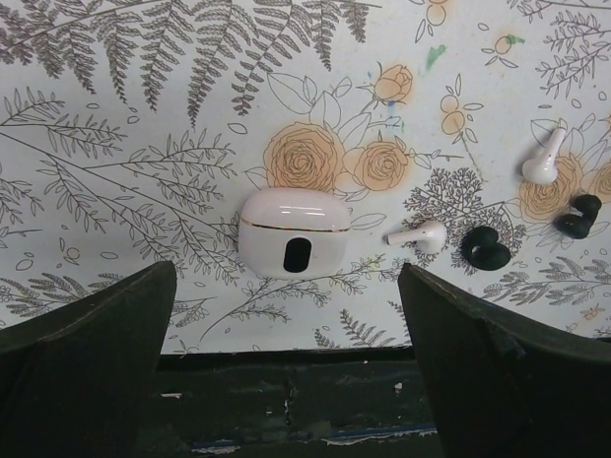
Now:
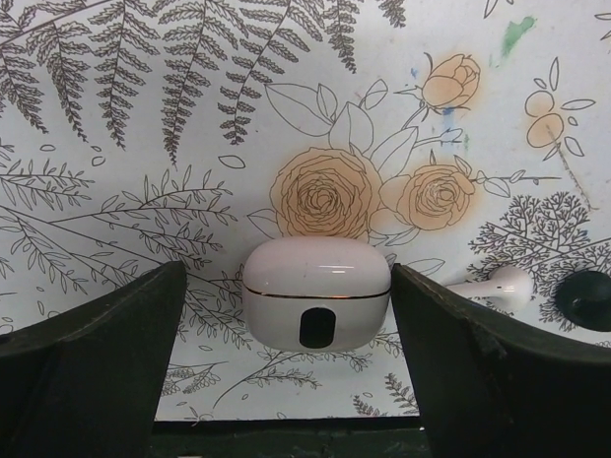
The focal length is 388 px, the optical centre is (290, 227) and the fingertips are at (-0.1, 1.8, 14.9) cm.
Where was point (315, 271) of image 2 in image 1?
[297, 211]
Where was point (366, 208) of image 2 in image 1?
[332, 171]
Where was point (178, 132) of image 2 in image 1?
[200, 102]
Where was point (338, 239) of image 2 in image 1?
[313, 191]
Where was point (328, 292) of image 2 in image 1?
[307, 225]
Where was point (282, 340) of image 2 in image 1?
[269, 265]
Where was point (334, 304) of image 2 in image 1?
[311, 236]
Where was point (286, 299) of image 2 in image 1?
[276, 230]
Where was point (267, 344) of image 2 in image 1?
[255, 273]
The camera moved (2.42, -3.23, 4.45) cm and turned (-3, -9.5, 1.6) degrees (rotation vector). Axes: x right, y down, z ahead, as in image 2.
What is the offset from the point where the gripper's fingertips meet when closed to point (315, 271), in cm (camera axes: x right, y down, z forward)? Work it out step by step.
Match in image 1: (297, 211)
Lens distortion: small
With the camera's turn undone = (297, 211) rotated by (3, 9.5, -1.6) degrees = (362, 189)
Disparity in y = 189 - 271 = -82 px
Pixels from centre = 189 - 227 = -38 px
Depth = (focal length * move down - pixels from centre * move ahead) / disparity = (388 * (-3.23) - (-38) * 4.45) / (-82) = (-1253.24 - (-169.1)) / (-82) = -1084.14 / (-82) = 13.2 cm
Right of the camera = (x - centre x) * depth / focal length = (315 - 290) * 13.2 / 388 = 0.9 cm
Down from the camera = (y - centre y) * depth / focal length = (271 - 227) * 13.2 / 388 = 1.5 cm
Offset = (right, down, depth) - fingertips = (0.9, 1.5, 13.2) - (-0.1, 1.8, 14.9) = (1.0, -0.3, -1.7) cm
Between the fingers? maybe
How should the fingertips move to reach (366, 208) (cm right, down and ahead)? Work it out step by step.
Match in image 1: (332, 171)
Lens distortion: small
With the camera's turn undone = (332, 171) rotated by (3, 9.5, -1.6) degrees = (398, 146)
Disparity in y = 146 - 208 = -62 px
Pixels from centre = 146 - 227 = -81 px
Depth = (focal length * move down - pixels from centre * move ahead) / disparity = (388 * (-3.23) - (-81) * 4.45) / (-62) = (-1253.24 - (-360.45)) / (-62) = -892.79 / (-62) = 14.4 cm
Right of the camera = (x - centre x) * depth / focal length = (366 - 290) * 14.4 / 388 = 2.8 cm
Down from the camera = (y - centre y) * depth / focal length = (208 - 227) * 14.4 / 388 = -0.7 cm
Offset = (right, down, depth) - fingertips = (2.8, -0.7, 14.4) - (-0.1, 1.8, 14.9) = (2.9, -2.5, -0.5) cm
Between the fingers? no
